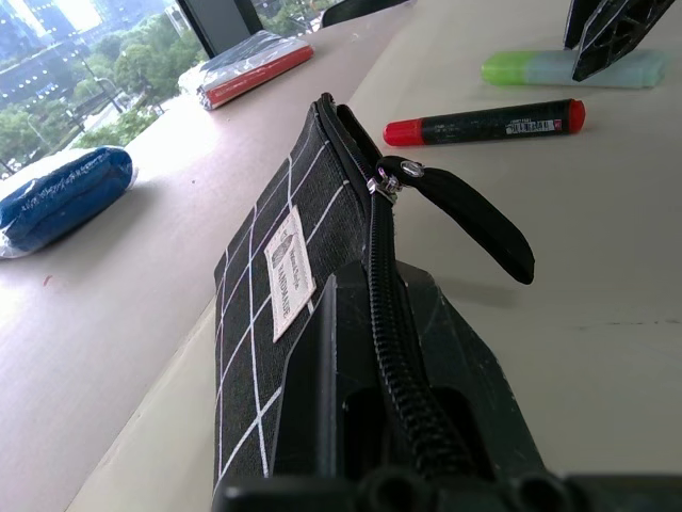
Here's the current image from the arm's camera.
1. whats closer to the camera the spot at pixel (x=67, y=338) or the black pull strap seen at (x=469, y=219)
The black pull strap seen at (x=469, y=219).
2. How far apart are the black pull strap seen at (x=469, y=219) and the spot at pixel (x=155, y=256) in real space, point to point? Give it in cm.
26.6 cm.
3. What's the distance from my viewpoint to the spot at pixel (x=488, y=121)? Give it in cm.
24.1 cm.
